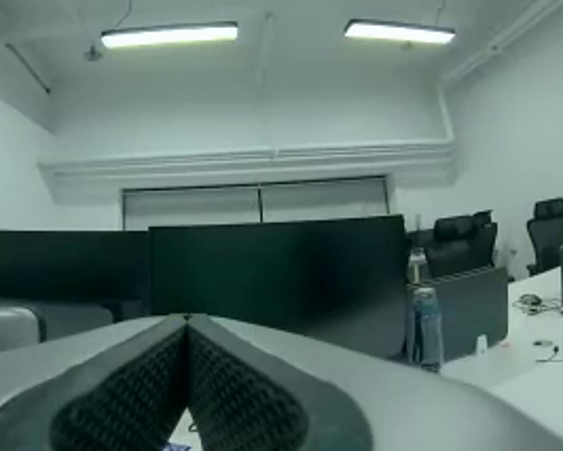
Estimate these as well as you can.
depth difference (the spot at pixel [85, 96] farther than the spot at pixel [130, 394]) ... 318 cm
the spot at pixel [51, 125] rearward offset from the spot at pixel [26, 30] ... 105 cm
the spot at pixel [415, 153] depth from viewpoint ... 416 cm
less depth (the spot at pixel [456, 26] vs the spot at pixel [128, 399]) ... the spot at pixel [128, 399]
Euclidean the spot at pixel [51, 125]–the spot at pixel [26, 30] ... 133 cm
